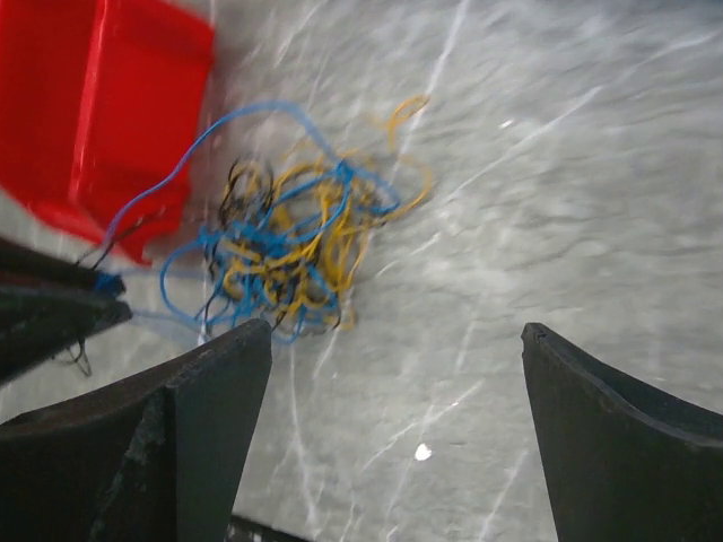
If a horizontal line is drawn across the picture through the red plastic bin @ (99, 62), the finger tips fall below it.
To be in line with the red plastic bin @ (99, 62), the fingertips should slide 16.8 cm to the left.
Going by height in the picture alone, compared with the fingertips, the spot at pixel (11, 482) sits lower.
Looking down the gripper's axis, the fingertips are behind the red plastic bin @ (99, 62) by 17.7 cm.
